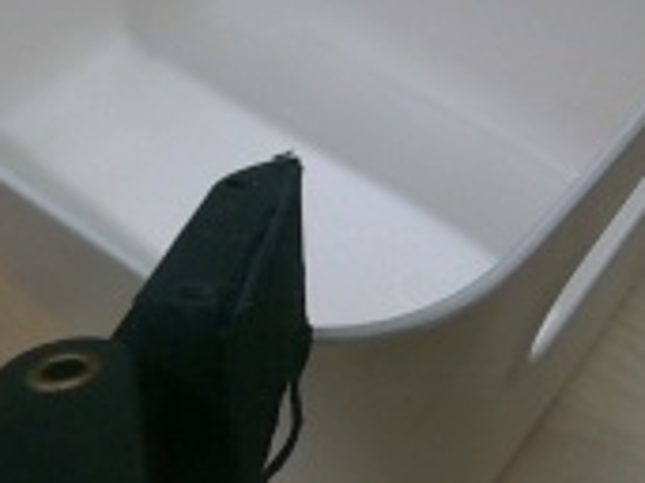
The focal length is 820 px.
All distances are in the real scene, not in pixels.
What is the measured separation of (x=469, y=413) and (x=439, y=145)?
181 mm

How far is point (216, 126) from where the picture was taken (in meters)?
0.334

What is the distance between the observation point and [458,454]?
0.552 ft

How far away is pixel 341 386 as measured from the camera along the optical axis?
0.361ft

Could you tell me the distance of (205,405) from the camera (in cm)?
7.3

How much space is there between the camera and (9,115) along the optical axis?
340 millimetres

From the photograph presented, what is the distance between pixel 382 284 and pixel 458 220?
1.49 inches

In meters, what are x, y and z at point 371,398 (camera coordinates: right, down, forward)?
(0.007, 0.021, 0.114)

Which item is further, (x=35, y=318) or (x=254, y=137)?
(x=254, y=137)

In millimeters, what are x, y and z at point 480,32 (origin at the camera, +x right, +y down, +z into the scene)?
(59, -78, 296)

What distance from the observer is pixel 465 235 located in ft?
0.950

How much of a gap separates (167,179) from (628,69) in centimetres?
17.4

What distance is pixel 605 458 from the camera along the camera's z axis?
0.244 m

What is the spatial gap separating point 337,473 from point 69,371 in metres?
0.103

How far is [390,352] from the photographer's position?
9.8cm

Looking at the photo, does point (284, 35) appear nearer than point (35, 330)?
No

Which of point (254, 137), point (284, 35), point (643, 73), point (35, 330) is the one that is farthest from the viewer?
point (284, 35)

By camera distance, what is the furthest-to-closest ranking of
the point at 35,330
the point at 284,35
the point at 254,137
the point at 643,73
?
the point at 284,35 → the point at 254,137 → the point at 35,330 → the point at 643,73

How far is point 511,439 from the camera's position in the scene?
21.3cm

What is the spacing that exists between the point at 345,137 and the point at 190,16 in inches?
3.95

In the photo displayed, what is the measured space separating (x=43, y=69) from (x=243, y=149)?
9.2 cm

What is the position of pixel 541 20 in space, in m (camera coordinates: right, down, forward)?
(0.075, -0.076, 0.270)
